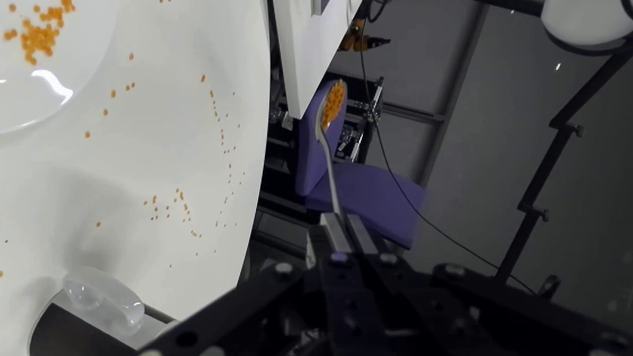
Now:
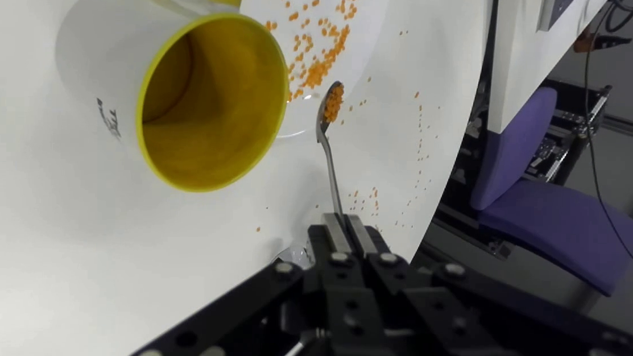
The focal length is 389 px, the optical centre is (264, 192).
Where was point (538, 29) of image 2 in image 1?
[313, 13]
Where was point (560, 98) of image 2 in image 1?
[349, 90]
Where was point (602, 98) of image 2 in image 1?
[379, 88]
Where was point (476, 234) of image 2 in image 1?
[306, 218]
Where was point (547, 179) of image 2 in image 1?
[352, 160]
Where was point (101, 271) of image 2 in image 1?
out of view
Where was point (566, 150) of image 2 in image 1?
[361, 134]
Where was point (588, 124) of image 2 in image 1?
[373, 110]
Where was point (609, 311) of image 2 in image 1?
[412, 260]
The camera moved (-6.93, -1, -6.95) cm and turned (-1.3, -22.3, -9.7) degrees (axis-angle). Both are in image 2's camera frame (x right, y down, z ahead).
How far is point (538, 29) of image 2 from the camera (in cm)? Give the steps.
Match in image 1: (313, 13)
Lens distortion: small
Corrected for the turn = (313, 13) rotated by (1.3, 22.3, 9.7) degrees = (523, 0)
Disparity in y = 0 - 29 = -29 px
Pixels from centre = 0 - 192 = -192 px
Depth = (focal length * move down - pixels from centre * move ahead) / disparity = (389 * (-1) - (-192) * (-6.95)) / (-29) = (-389 - 1334.4) / (-29) = -1723.4 / (-29) = 59.4 cm
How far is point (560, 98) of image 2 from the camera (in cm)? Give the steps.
Match in image 1: (349, 90)
Lens distortion: small
Corrected for the turn = (349, 90) rotated by (1.3, 22.3, 9.7) degrees = (555, 93)
Disparity in x = 555 - 560 = -5 px, too small to triangulate
Estimated depth: about 192.8 cm
